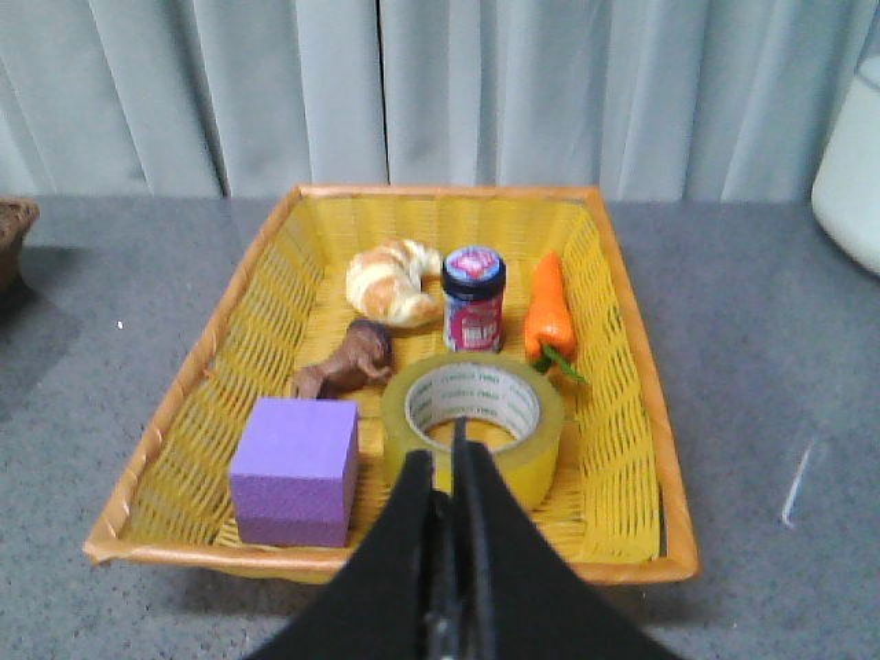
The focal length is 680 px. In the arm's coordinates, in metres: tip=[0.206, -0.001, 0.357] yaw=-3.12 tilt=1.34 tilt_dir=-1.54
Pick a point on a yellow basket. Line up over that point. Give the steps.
Yellow basket: pixel (626, 414)
Going straight down, the gripper lands: below the image
Error right in the image ≈ 0.102 m
Error up in the image ≈ 0.235 m
Image right, in the arm's axes = (cos(yaw), sin(yaw)) = (cos(-3.12), sin(-3.12)) = (-1.000, -0.022)
Image up, in the arm's axes = (-sin(yaw), cos(yaw)) = (0.022, -1.000)
Move = error right · image right + error up · image up = 0.102 · (-1.000, -0.022) + 0.235 · (0.022, -1.000) = (-0.097, -0.237) m
Target = tip + move = (0.206, -0.001) + (-0.097, -0.237) = (0.109, -0.238) m
Distance to move = √((-0.097)² + (-0.237)²) = 0.256 m
Lined up before moving (within 0.02 m)? 0.256 ≥ 0.02, so no
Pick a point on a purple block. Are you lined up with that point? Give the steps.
Purple block: pixel (296, 472)
Going straight down, the gripper lands: below the image
Error right in the image ≈ -0.086 m
Error up in the image ≈ 0.171 m
Image right, in the arm's axes = (cos(yaw), sin(yaw)) = (cos(-3.12), sin(-3.12)) = (-1.000, -0.022)
Image up, in the arm's axes = (-sin(yaw), cos(yaw)) = (0.022, -1.000)
Move = error right · image right + error up · image up = -0.086 · (-1.000, -0.022) + 0.171 · (0.022, -1.000) = (0.090, -0.169) m
Target = tip + move = (0.206, -0.001) + (0.090, -0.169) = (0.296, -0.170) m
Distance to move = √(0.090² + (-0.169)²) = 0.191 m
Lined up (within 0.02 m)? 0.191 ≥ 0.02, so no
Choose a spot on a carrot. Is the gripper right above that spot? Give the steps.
Carrot: pixel (549, 314)
Going straight down, the gripper lands: below the image
Error right in the image ≈ 0.069 m
Error up in the image ≈ 0.344 m
Image right, in the arm's axes = (cos(yaw), sin(yaw)) = (cos(-3.12), sin(-3.12)) = (-1.000, -0.022)
Image up, in the arm's axes = (-sin(yaw), cos(yaw)) = (0.022, -1.000)
Move = error right · image right + error up · image up = 0.069 · (-1.000, -0.022) + 0.344 · (0.022, -1.000) = (-0.061, -0.346) m
Target = tip + move = (0.206, -0.001) + (-0.061, -0.346) = (0.145, -0.347) m
Distance to move = √((-0.061)² + (-0.346)²) = 0.351 m
Lined up (within 0.02 m)? 0.351 ≥ 0.02, so no
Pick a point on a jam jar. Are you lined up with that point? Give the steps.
Jam jar: pixel (475, 297)
Going straight down, the gripper lands: below the image
Error right in the image ≈ 0.014 m
Error up in the image ≈ 0.332 m
Image right, in the arm's axes = (cos(yaw), sin(yaw)) = (cos(-3.12), sin(-3.12)) = (-1.000, -0.022)
Image up, in the arm's axes = (-sin(yaw), cos(yaw)) = (0.022, -1.000)
Move = error right · image right + error up · image up = 0.014 · (-1.000, -0.022) + 0.332 · (0.022, -1.000) = (-0.007, -0.332) m
Target = tip + move = (0.206, -0.001) + (-0.007, -0.332) = (0.199, -0.333) m
Distance to move = √((-0.007)² + (-0.332)²) = 0.332 m
Lined up (within 0.02 m)? 0.332 ≥ 0.02, so no
